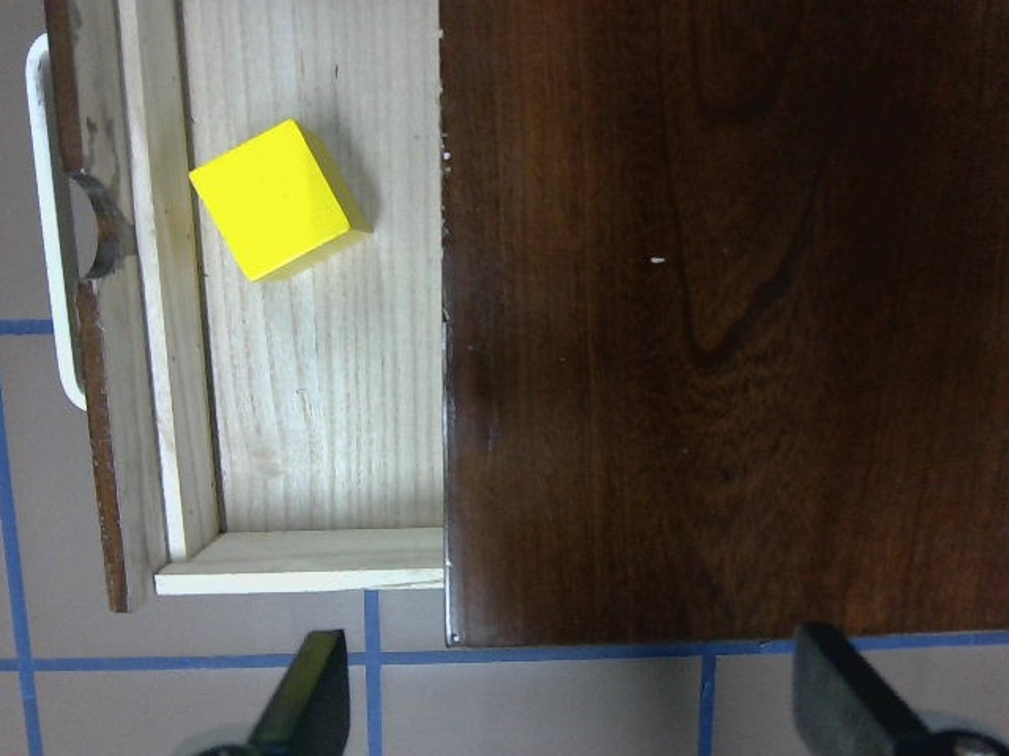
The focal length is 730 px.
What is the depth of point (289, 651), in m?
0.513
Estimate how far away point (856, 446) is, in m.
0.285
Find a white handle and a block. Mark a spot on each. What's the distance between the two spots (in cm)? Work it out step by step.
White handle: at (54, 189), depth: about 31.4 cm
Block: at (278, 200), depth: about 29.8 cm
Difference in the image plane: about 10.2 cm
Depth difference = 31.4 - 29.8 = 1.6 cm
Distance = sqrt(difference in the image plane^2 + depth difference^2) = sqrt(10.2^2 + 1.6^2) = 10.3 cm
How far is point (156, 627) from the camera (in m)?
0.506
